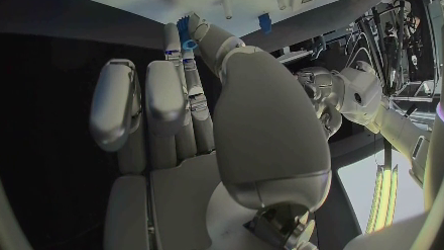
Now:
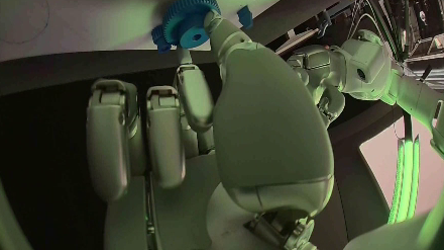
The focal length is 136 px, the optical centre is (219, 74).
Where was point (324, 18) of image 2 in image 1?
[320, 42]
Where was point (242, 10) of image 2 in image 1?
[263, 16]
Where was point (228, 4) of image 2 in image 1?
[254, 8]
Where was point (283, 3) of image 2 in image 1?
[294, 19]
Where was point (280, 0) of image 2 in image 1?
[293, 16]
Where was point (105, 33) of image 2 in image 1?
out of view
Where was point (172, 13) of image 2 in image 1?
moved
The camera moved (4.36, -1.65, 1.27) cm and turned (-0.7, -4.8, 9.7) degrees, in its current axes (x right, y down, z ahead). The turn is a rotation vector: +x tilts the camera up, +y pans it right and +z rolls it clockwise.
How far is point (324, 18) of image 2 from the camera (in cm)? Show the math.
In image 1: (320, 42)
Lens distortion: too large to triangulate
Estimated depth ≈ 107.4 cm
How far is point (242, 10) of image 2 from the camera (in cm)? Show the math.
In image 1: (263, 16)
Lens distortion: too large to triangulate
Estimated depth ≈ 19.5 cm
